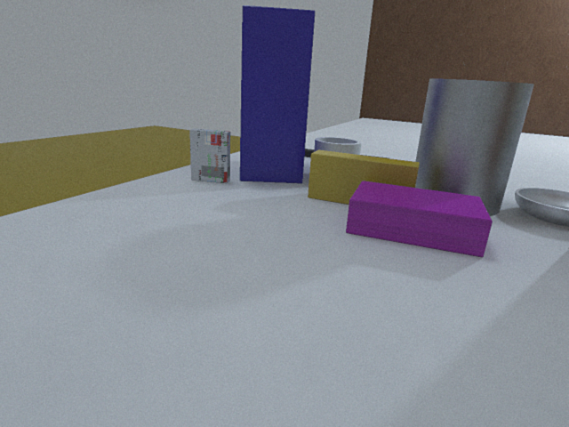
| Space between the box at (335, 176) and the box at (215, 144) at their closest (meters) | 0.094 |
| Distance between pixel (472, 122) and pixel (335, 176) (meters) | 0.127 |
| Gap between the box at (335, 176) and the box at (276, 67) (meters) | 0.034 |
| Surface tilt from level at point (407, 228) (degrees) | 90 |
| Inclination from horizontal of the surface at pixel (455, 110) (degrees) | 90 |
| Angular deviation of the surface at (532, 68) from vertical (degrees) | 0 |
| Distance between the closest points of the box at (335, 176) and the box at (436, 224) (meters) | 0.009 |
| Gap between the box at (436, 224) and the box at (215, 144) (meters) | 0.148 |
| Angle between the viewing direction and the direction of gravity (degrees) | 70 |
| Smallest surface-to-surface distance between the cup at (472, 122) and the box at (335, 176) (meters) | 0.015 |
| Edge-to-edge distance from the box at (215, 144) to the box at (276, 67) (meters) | 0.011 |
